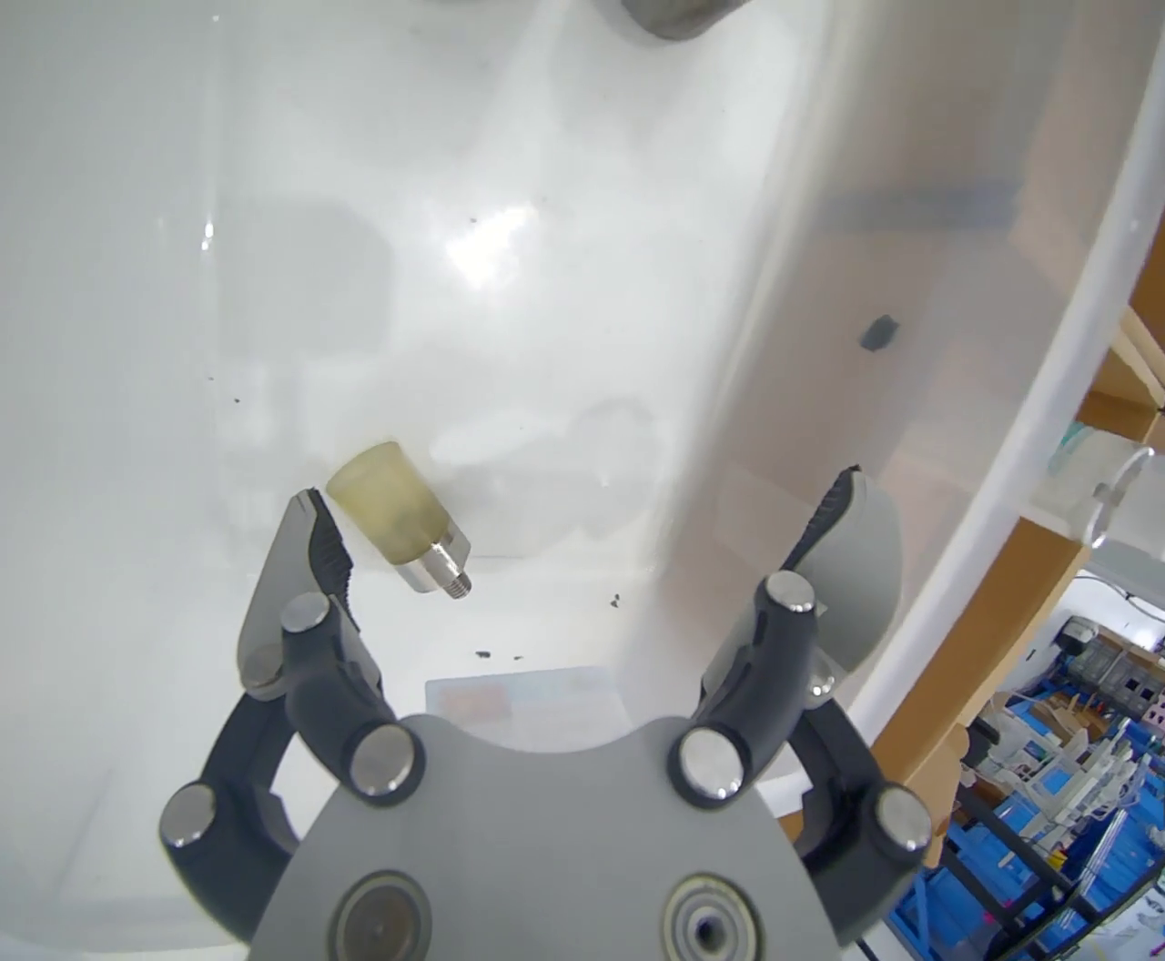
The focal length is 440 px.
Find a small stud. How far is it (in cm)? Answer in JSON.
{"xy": [401, 531], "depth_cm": 14.5}
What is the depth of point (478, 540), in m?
0.174
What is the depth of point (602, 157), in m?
0.129
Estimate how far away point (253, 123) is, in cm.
10.3
